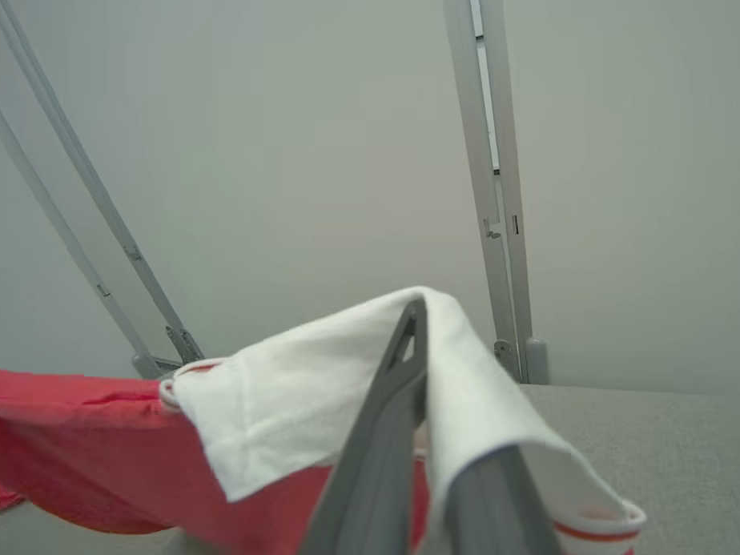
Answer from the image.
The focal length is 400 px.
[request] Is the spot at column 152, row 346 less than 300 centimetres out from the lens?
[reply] yes
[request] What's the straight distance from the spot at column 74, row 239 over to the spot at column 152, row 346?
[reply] My estimate is 0.362 metres.
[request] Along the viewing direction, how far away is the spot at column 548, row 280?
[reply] 0.682 metres or so.
